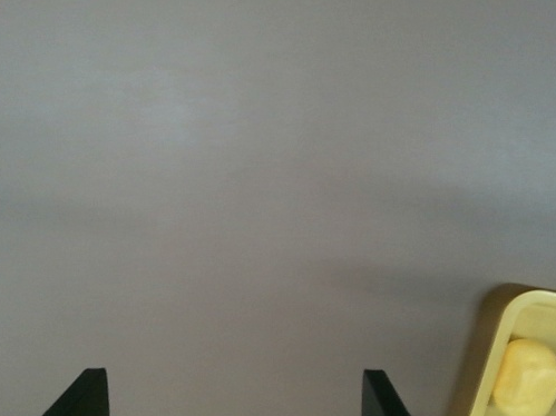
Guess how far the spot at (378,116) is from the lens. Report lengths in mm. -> 465 mm
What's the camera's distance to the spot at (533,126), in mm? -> 455 mm
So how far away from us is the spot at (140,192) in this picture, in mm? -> 495 mm
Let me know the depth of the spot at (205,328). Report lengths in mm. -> 511 mm
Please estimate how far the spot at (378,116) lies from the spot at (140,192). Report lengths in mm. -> 277 mm
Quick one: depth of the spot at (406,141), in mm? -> 466 mm
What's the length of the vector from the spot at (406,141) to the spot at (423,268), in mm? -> 141 mm
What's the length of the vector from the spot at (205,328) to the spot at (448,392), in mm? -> 297 mm
